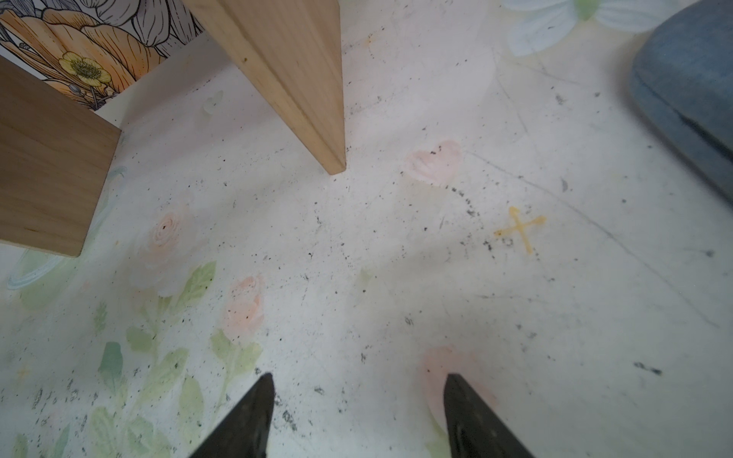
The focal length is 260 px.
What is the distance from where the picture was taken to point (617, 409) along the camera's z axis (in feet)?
0.356

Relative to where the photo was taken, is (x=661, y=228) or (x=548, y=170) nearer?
(x=661, y=228)

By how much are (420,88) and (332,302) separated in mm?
166

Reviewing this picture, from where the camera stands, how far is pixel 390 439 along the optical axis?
13.8 cm

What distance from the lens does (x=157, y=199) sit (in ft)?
0.977

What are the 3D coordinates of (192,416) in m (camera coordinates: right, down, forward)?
(-0.125, 0.121, 0.191)

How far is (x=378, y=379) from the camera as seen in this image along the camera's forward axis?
14.9 cm

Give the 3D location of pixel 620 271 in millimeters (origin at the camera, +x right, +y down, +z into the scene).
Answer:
(124, 13, 122)

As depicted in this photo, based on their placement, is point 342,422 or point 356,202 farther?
point 356,202

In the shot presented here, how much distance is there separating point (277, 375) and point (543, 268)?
173 mm

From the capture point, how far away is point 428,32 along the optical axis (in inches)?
8.42

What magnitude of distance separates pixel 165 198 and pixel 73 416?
214mm

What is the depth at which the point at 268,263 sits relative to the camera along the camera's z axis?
8.15 inches

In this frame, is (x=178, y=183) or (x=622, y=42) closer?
(x=622, y=42)

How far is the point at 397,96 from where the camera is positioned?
206mm

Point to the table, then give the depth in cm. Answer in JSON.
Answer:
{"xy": [357, 258], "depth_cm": 17.7}

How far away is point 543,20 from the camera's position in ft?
0.581

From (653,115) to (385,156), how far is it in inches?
5.56
